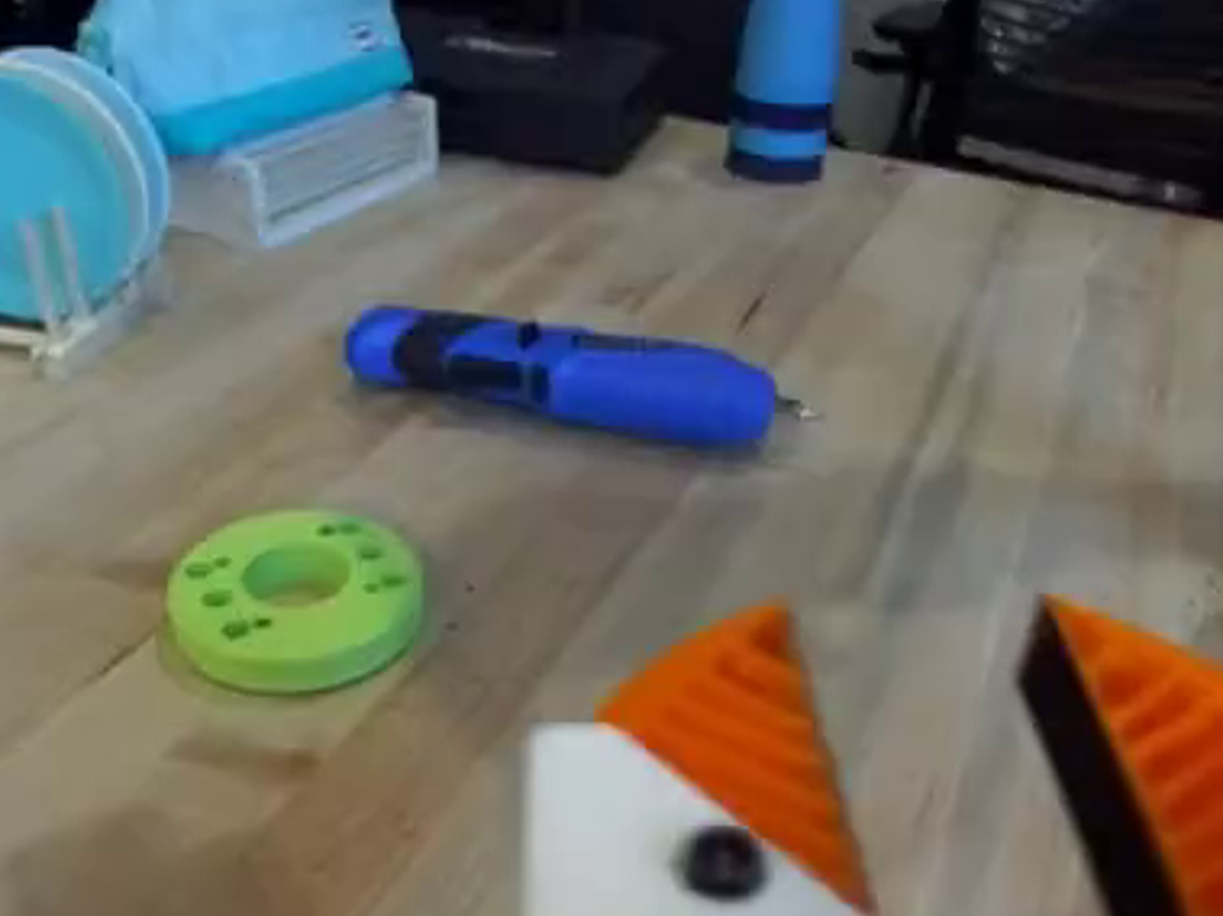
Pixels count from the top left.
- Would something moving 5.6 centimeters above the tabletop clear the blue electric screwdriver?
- Yes
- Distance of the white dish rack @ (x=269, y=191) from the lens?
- 70.8 centimeters
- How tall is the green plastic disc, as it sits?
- 2.2 centimeters
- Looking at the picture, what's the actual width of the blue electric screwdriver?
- 4.4 centimeters
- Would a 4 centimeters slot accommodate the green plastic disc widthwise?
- No
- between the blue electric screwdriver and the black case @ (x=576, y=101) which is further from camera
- The black case
